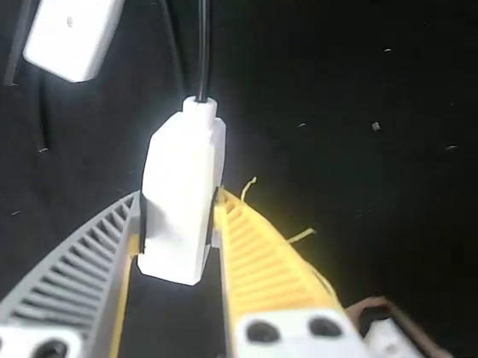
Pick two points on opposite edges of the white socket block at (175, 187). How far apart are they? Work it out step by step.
Actual span: about 2.3 cm
Opposite edges: (143, 182), (213, 194)
Apparent span = sqrt((213 - 143)^2 + (194 - 182)^2) = 71 px
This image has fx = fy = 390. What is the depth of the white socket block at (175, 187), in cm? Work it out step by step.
Depth = focal length * actual span / apparent span = 390 * 2.3 / 71 = 12.6 cm
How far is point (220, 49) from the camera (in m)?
0.194
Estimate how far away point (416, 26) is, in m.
0.181
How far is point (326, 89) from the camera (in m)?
0.192
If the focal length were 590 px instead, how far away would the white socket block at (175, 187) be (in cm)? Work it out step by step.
Depth = focal length * actual span / apparent span = 590 * 2.3 / 71 = 19.1 cm
